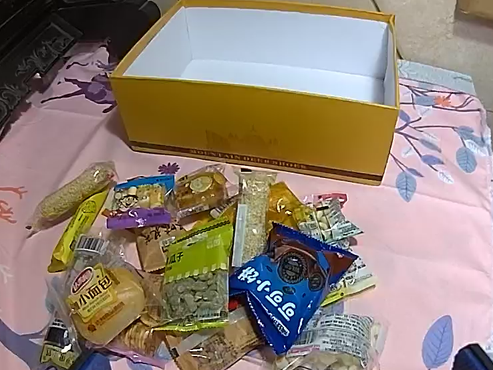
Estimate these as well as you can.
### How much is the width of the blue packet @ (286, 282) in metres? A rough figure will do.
About 0.07m.

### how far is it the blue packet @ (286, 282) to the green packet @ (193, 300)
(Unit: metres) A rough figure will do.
They're about 0.08m apart.

